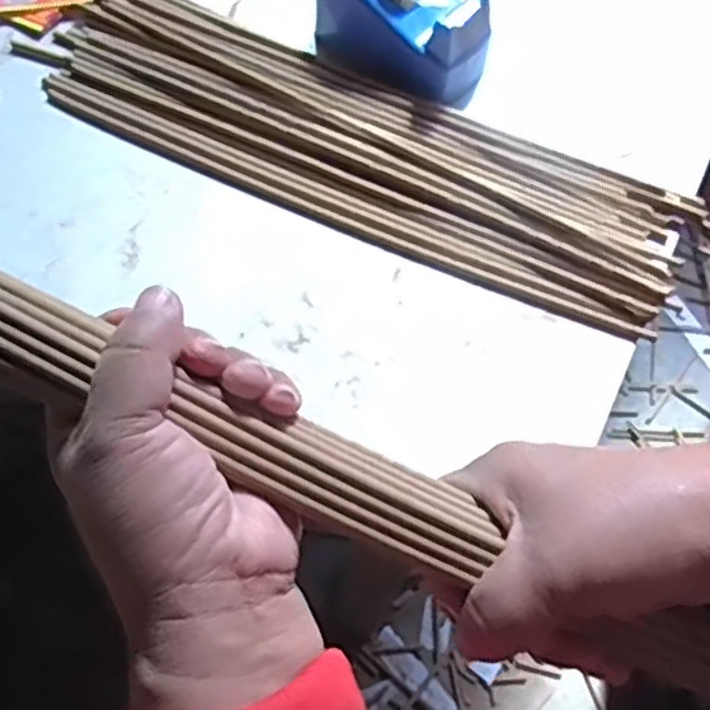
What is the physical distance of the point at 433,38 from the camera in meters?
0.444

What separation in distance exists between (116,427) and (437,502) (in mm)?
107

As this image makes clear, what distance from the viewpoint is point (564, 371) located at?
0.398 meters

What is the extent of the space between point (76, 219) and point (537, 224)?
0.241m

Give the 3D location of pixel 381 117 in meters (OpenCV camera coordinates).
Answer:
(0.015, -0.132, 0.456)

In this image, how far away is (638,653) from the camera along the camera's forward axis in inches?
10.91

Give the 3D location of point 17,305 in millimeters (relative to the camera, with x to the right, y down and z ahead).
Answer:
(-109, -16, 263)

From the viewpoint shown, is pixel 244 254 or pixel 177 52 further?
pixel 177 52

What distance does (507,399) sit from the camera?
39.1cm

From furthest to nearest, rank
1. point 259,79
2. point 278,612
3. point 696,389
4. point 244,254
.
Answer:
point 696,389 → point 259,79 → point 244,254 → point 278,612

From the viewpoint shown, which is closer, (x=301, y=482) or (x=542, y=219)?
(x=301, y=482)

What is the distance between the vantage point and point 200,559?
24.1 centimetres

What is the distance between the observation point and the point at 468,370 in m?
0.397

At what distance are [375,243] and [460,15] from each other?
0.435ft

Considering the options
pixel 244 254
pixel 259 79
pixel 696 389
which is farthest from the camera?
pixel 696 389

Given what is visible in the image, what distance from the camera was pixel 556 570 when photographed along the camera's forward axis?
25.2cm

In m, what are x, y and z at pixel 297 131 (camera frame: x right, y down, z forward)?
(-0.032, -0.124, 0.453)

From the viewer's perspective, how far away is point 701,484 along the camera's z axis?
256 mm

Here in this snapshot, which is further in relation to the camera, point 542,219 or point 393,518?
point 542,219

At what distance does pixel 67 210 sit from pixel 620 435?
62.4 cm

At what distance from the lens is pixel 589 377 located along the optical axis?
0.395m

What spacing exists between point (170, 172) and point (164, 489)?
0.252 meters

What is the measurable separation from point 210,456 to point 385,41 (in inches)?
11.78
